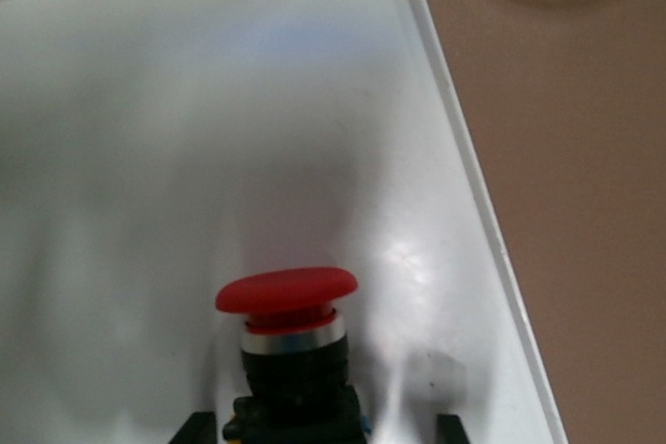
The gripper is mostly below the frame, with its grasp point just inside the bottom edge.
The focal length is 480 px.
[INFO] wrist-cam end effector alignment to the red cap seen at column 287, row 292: 0.008 metres left, then 0.056 metres up
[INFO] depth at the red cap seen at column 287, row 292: 0.121 metres
